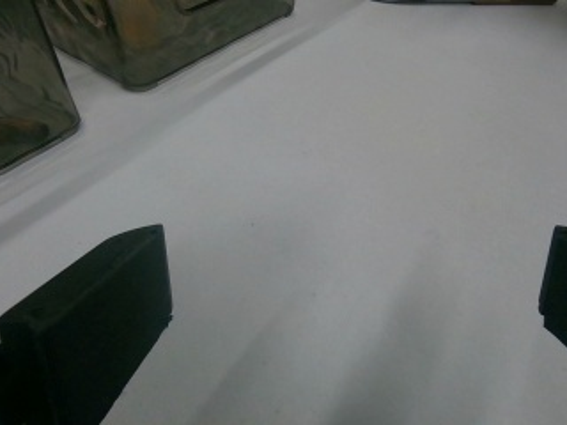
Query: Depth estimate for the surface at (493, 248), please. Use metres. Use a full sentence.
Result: Along the camera's viewing axis, the surface at (493, 248) is 0.163 m out.
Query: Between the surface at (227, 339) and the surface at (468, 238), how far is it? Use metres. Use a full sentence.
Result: The straight-line distance between the surface at (468, 238) and the surface at (227, 339) is 0.112 m.
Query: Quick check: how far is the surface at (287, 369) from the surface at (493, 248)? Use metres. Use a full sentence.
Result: Between the surface at (287, 369) and the surface at (493, 248), the distance is 0.105 m.
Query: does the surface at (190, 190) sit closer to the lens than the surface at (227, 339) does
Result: no
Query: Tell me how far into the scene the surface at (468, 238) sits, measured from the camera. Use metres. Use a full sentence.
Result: From the lens, the surface at (468, 238) is about 0.166 m away.
